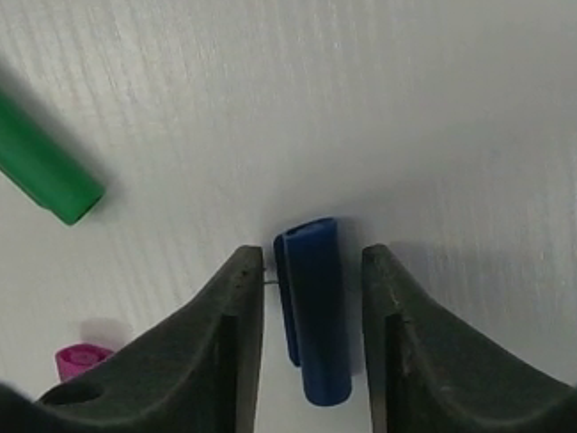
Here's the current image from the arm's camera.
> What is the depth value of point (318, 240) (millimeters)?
Close to 143 millimeters.
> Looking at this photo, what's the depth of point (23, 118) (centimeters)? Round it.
Maybe 15 centimeters.
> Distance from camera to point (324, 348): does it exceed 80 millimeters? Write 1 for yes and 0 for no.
1
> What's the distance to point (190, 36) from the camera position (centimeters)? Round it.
Somewhere near 14 centimeters.
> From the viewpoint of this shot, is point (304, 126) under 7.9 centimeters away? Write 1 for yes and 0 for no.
0
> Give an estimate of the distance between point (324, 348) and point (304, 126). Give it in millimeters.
I'd say 47 millimeters.
